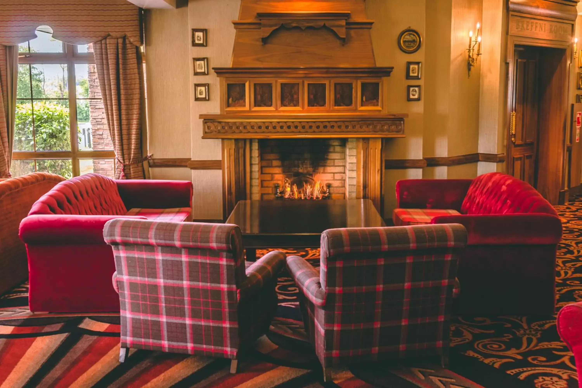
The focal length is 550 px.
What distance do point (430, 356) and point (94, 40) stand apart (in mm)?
5095

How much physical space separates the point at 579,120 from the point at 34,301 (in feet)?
25.2

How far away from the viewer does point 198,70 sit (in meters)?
6.21

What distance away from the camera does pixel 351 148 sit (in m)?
6.08

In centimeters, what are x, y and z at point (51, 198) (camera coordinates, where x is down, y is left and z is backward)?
(3, 168, -383)

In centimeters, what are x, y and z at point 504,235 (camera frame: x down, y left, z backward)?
(27, -136, -348)

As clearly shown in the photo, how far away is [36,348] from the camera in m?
3.23

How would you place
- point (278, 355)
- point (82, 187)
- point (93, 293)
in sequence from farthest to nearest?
1. point (82, 187)
2. point (93, 293)
3. point (278, 355)

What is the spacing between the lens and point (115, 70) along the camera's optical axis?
6.25 m

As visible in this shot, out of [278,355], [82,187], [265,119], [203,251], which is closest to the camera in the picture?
[203,251]

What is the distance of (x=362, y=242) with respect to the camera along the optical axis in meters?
2.49

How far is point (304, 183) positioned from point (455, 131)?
6.35 feet

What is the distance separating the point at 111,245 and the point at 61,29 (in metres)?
4.31

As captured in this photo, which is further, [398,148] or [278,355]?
[398,148]

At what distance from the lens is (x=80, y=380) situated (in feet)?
9.23

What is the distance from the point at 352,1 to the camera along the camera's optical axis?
5938 mm

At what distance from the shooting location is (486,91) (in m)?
6.73

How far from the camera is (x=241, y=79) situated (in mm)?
5832

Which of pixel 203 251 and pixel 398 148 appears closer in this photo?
pixel 203 251

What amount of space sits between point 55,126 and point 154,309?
4601 mm

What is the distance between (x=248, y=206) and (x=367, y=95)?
200cm

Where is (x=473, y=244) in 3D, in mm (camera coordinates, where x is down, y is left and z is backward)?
(326, -1166, -3506)

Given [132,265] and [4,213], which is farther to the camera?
[4,213]
